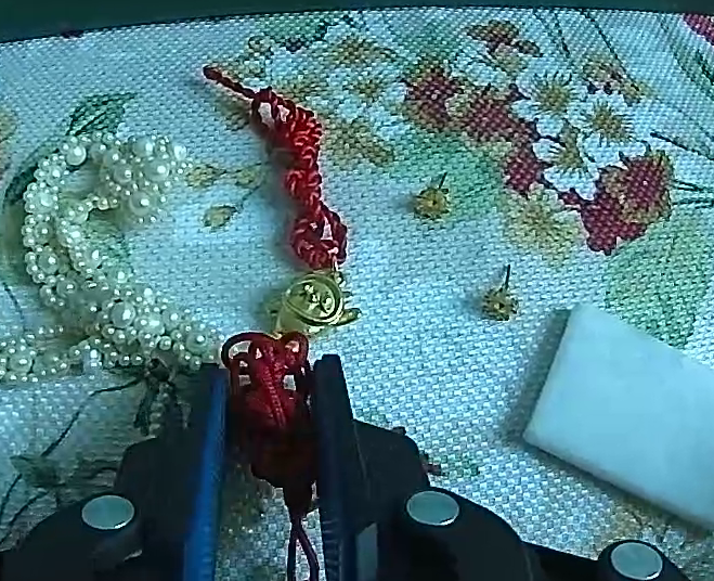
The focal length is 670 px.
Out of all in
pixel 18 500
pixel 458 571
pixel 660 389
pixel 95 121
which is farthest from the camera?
pixel 95 121

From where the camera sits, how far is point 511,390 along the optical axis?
13.8 cm

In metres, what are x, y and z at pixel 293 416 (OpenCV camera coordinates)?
(-0.011, 0.022, 0.116)

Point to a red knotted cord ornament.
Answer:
(302, 188)

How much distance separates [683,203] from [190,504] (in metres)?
0.149

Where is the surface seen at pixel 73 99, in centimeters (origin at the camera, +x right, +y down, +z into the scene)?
(-7.7, -5.1, 16.3)

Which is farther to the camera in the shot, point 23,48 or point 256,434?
point 23,48

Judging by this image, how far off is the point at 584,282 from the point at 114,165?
114mm

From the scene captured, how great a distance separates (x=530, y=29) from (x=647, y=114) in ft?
0.150

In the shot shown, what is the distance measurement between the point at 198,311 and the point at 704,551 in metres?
0.125

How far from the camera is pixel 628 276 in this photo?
6.07 inches

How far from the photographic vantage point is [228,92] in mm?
169

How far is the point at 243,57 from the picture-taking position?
175mm

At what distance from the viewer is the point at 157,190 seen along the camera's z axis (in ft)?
0.470

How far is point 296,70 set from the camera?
17.5cm

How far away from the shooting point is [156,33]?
0.581 ft

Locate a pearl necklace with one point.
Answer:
(91,253)

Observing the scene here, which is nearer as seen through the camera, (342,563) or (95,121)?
(342,563)

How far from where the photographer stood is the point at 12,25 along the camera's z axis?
0.165 m
